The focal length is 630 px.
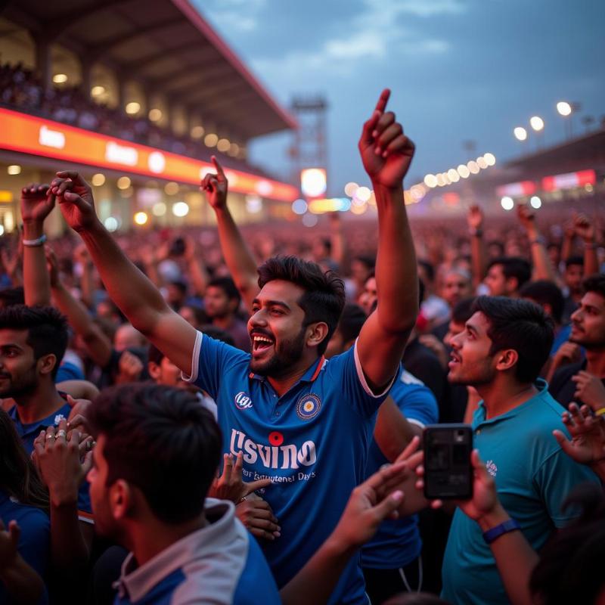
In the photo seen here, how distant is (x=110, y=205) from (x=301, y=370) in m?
21.5

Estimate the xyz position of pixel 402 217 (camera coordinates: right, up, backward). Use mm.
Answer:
(317, 269, -2004)

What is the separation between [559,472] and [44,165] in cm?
821

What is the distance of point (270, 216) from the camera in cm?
5616

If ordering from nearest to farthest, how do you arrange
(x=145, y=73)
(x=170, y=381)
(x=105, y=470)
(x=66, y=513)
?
1. (x=105, y=470)
2. (x=66, y=513)
3. (x=170, y=381)
4. (x=145, y=73)

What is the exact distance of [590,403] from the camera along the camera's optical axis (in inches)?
103

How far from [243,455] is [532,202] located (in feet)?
43.2

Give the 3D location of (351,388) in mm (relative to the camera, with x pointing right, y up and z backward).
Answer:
(173, -304, -2244)

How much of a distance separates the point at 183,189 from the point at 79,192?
86.4 feet

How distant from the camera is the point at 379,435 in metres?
2.79

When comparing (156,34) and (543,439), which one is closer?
(543,439)

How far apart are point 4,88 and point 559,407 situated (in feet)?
29.5

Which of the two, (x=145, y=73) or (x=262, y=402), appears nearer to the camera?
(x=262, y=402)

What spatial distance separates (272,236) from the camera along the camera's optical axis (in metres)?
26.9

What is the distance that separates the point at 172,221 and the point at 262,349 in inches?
1154

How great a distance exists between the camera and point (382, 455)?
10.0ft

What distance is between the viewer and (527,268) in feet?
20.6

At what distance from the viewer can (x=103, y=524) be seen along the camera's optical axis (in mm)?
1698

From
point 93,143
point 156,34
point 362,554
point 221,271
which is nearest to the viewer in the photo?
point 362,554

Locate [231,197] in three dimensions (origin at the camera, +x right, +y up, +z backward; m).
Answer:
(-4.54, 6.65, -40.28)

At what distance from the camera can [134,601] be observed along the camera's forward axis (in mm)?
1574

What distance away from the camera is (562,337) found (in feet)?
16.5

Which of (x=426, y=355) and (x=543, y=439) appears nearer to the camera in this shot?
(x=543, y=439)
